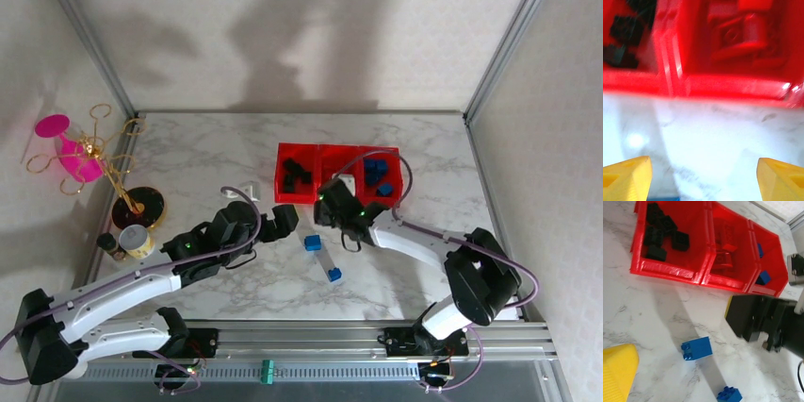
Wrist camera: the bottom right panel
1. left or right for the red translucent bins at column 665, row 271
left
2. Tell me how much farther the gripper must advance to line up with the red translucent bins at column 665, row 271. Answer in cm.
20.0 cm
